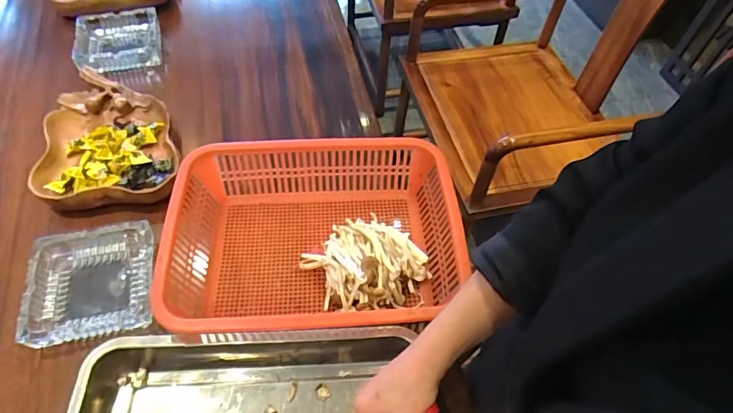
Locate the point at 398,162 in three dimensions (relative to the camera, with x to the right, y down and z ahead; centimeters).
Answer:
(4.8, -6.7, 69.0)

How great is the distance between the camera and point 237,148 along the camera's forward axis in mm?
655

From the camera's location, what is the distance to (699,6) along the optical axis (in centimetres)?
194.1

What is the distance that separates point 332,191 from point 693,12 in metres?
2.078

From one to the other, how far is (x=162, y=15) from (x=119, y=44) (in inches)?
5.30

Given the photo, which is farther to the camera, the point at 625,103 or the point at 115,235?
the point at 625,103

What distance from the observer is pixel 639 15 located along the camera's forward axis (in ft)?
3.551

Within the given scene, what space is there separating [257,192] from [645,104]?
202.7 cm

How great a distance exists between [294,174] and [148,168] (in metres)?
0.227

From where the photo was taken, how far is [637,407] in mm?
205

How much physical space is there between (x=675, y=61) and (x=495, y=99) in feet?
4.323

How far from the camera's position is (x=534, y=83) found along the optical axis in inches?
54.08

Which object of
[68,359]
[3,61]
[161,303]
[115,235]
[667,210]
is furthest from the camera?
[3,61]

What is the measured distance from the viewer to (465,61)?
139.5cm

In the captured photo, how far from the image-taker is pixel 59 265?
628 mm

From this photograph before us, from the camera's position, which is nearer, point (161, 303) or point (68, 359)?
point (161, 303)

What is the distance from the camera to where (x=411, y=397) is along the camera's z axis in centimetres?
39.3

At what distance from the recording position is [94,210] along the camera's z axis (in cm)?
68.5

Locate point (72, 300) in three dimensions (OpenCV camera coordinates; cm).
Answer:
(-39.2, 12.5, 61.0)

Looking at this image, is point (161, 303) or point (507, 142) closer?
point (161, 303)

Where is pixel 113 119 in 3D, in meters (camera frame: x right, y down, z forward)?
(-0.432, -0.147, 0.780)

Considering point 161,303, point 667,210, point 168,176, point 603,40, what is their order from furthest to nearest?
1. point 603,40
2. point 168,176
3. point 161,303
4. point 667,210

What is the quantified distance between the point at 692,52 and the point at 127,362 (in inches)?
95.76
